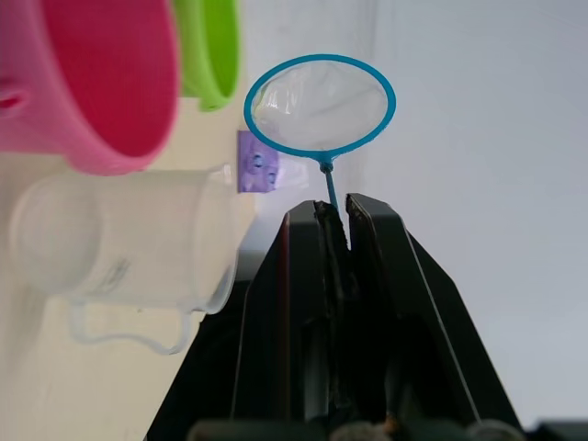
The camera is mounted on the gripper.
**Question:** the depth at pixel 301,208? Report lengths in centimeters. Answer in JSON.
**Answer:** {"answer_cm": 8.7}

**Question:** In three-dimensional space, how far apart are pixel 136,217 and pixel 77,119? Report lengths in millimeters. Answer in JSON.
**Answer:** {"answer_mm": 80}

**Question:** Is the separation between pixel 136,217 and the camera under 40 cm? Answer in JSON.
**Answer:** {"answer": true}

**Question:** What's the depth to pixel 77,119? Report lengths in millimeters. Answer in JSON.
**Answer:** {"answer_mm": 124}

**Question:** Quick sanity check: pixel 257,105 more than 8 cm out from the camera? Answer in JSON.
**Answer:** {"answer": true}

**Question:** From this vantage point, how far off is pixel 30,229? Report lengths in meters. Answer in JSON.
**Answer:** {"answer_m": 0.200}

